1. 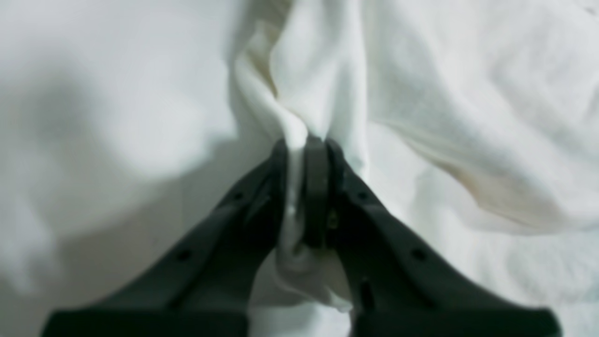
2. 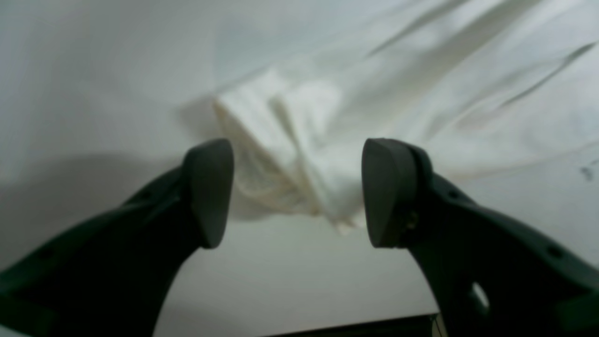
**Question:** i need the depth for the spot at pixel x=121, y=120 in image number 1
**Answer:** around 4.0 inches

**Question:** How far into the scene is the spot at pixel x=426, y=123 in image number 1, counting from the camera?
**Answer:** around 5.2 inches

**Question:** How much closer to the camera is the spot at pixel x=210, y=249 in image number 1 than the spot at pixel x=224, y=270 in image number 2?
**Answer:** 5.8 inches

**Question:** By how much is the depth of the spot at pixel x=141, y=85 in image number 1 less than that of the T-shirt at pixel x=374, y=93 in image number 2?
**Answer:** 2.8 inches

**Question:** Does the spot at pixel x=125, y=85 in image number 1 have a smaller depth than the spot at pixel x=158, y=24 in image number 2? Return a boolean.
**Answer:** true

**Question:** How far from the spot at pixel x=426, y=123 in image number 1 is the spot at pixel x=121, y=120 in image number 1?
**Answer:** around 5.5 inches

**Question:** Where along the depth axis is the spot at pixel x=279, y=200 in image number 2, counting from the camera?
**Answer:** around 7.7 inches

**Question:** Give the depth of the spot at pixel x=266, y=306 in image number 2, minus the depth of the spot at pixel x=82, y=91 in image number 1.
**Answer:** 4.4 inches

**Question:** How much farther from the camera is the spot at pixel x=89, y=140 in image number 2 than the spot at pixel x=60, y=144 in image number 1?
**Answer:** 3.8 inches

